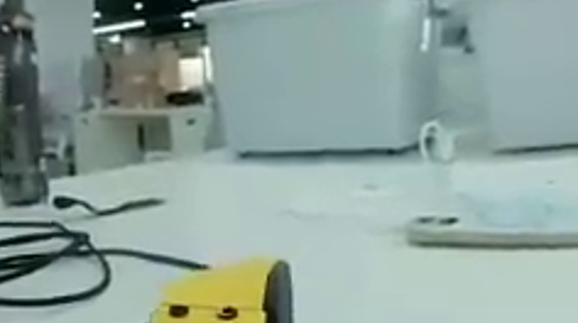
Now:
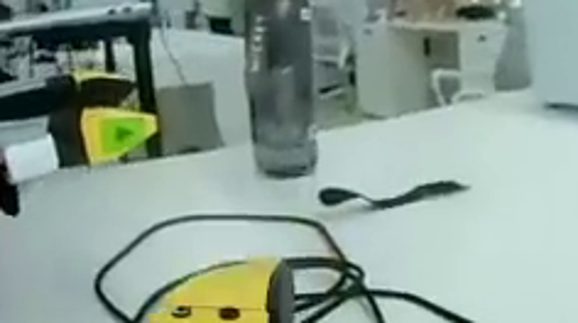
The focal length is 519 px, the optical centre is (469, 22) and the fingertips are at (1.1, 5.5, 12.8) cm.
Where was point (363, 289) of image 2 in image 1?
[93, 246]
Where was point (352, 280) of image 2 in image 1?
[84, 243]
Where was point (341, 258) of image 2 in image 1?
[72, 231]
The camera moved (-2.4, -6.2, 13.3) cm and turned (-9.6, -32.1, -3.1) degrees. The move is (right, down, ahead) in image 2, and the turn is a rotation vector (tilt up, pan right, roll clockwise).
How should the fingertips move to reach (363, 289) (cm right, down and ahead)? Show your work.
Same point in image 1: (93, 246)
Lens distortion: too large to triangulate
Estimated depth: about 27.3 cm
Right of the camera: about -6.3 cm
Down from the camera: about 15.9 cm
From the fingertips = (right, down, depth) - fingertips = (-6.3, 15.9, 27.3) - (1.1, 5.5, 12.8) = (-7.4, 10.4, 14.5) cm
Would closing now pinch that exact spot? no
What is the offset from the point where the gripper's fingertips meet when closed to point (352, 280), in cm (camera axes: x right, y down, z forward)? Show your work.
Same point in image 1: (84, 243)
Lens distortion: too large to triangulate
Estimated depth: about 28.5 cm
Right of the camera: about -7.2 cm
Down from the camera: about 15.9 cm
From the fingertips = (right, down, depth) - fingertips = (-7.2, 15.9, 28.5) - (1.1, 5.5, 12.8) = (-8.3, 10.4, 15.7) cm
Would closing now pinch that exact spot? no
